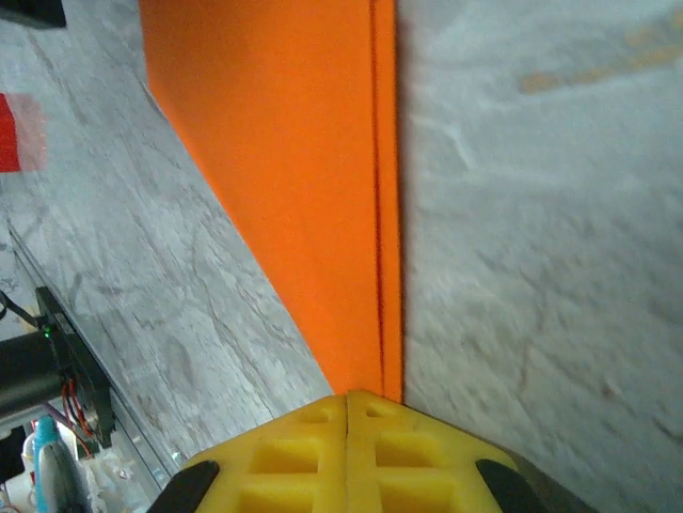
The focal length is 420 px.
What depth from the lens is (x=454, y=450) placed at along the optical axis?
67 millimetres

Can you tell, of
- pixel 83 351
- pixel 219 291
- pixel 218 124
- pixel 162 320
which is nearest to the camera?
pixel 218 124

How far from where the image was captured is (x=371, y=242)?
0.081 metres

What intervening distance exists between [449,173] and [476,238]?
11 millimetres

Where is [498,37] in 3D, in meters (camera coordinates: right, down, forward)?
(0.021, -0.030, 0.056)

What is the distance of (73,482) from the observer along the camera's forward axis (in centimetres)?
63.3

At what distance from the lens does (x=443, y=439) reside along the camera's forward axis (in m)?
0.070

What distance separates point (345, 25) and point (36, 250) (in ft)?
1.542

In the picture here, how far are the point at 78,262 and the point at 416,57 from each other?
0.295 m

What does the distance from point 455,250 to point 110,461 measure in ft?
1.241

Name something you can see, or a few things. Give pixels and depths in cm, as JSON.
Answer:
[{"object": "tapering paper", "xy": [310, 159], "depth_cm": 8.9}]

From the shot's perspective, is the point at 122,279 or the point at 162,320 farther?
the point at 122,279

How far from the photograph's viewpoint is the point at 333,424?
0.250 feet

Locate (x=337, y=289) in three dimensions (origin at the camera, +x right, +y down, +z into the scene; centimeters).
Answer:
(-0.1, 0.7, 9.2)

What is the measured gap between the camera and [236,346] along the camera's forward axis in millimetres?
135

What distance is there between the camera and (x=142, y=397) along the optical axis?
23.9cm

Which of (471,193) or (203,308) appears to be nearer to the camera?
(471,193)

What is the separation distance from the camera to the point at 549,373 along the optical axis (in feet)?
0.200
